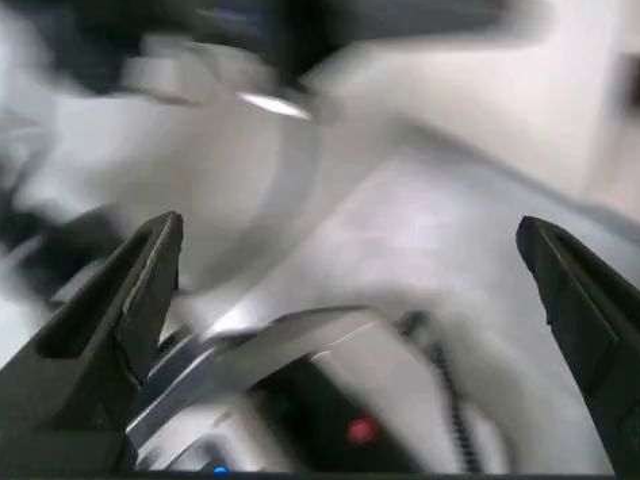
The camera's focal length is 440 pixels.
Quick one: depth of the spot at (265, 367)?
27.5 inches
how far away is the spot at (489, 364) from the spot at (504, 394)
2.1 inches
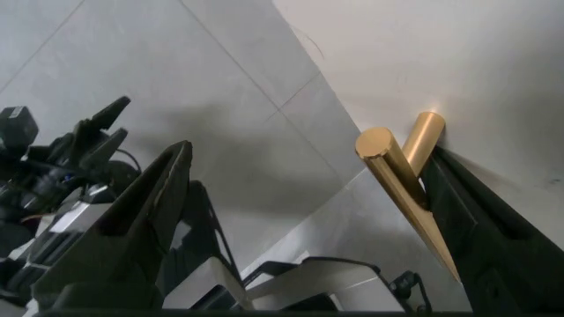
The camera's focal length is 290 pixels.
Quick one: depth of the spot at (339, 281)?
25.4 inches
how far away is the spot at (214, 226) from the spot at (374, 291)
14.2 inches
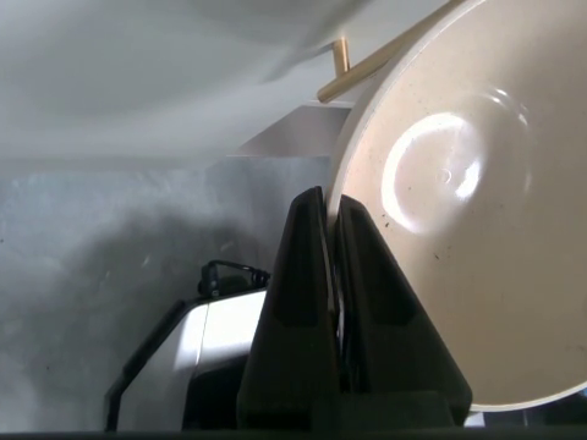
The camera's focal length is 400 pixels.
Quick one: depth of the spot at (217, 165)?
31.0 inches
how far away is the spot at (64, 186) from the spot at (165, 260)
8.4 inches
